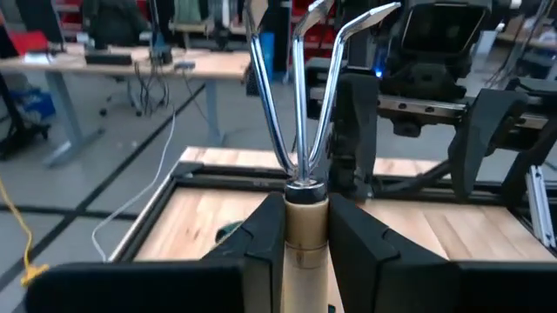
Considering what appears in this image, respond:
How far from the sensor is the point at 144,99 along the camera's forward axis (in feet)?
10.290

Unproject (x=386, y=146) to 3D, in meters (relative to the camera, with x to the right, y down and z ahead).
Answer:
(1.025, -0.121, 2.721)

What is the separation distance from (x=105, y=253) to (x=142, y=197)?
471 millimetres

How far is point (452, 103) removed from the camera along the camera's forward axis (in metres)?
0.211

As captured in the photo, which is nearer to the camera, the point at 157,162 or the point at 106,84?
the point at 157,162

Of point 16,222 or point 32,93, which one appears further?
point 32,93

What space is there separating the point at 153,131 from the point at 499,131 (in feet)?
9.524

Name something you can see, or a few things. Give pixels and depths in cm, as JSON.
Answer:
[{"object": "wooden-handled hand rake", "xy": [304, 216], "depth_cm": 9.4}]

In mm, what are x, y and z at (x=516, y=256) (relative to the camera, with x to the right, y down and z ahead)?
(414, 172, 489)

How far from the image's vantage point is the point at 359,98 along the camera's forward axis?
198 mm

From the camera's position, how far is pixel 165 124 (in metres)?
2.860

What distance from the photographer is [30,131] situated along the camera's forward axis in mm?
2375

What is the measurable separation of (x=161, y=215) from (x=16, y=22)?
550.4cm

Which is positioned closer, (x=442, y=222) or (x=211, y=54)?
(x=442, y=222)

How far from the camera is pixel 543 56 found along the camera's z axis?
168.01 inches

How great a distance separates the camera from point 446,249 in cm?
49.7

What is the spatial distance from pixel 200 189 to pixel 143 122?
103.45 inches

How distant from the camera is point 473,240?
52.0cm
